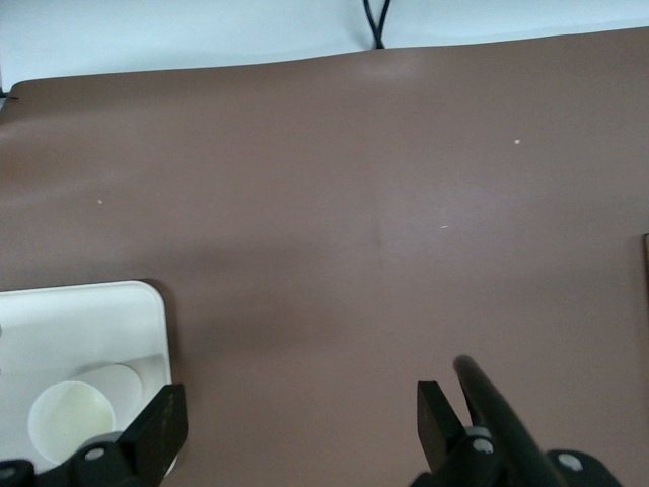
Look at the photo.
How far away from the viewer does point (412,394) sit?
=> roughly 43.9 cm
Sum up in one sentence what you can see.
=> A white cup lies on a white tray at the left of a mostly empty brown surface, with black gripper parts in the foreground.
Between point (201,334) and the tray at pixel (101,314), what's the distance?
=> roughly 11.1 cm
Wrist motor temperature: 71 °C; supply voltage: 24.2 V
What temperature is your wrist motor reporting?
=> 71 °C
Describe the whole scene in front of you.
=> A mostly bare brown surface fills the view, with a pale area and dark cables beyond its far edge. On the left, a white cup lies on its side on a white tray with rounded corners. Black gripper parts reach in from the bottom of the picture.
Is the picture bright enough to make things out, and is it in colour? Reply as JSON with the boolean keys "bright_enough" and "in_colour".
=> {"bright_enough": true, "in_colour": true}
